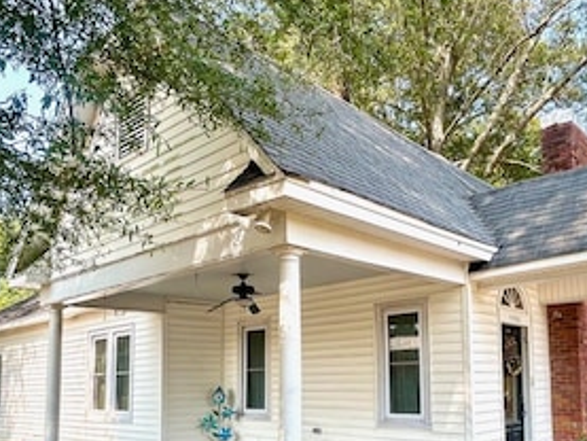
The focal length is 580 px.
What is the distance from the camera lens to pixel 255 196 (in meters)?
5.48

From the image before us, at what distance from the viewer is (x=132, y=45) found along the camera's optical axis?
15.7 feet

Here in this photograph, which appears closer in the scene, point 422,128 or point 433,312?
point 433,312

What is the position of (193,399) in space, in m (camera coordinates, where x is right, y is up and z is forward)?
(-1.71, -3.15, 9.86)

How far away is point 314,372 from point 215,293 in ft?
6.76

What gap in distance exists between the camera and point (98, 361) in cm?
1159

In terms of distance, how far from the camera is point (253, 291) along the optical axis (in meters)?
8.51

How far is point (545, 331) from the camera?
30.4 feet

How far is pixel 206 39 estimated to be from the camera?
4.95 meters

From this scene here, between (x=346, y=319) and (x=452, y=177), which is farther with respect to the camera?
(x=452, y=177)

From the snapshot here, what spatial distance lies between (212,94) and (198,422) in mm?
6664

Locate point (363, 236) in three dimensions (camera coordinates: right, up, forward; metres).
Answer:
(0.78, -0.21, 6.27)

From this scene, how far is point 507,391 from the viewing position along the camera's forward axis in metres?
8.15

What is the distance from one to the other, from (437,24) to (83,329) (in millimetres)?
10545

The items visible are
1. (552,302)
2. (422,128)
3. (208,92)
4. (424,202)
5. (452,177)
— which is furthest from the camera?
(422,128)

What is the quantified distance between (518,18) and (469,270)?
34.7 feet

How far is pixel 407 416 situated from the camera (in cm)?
761

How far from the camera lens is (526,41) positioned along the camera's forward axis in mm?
15877

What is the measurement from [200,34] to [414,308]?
4740 mm

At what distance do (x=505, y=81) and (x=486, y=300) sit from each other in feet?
39.9

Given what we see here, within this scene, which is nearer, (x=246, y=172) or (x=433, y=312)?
(x=246, y=172)

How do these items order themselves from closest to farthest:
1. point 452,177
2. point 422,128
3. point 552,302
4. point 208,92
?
1. point 208,92
2. point 552,302
3. point 452,177
4. point 422,128

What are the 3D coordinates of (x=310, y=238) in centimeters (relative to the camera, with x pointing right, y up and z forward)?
(19, -21, 573)
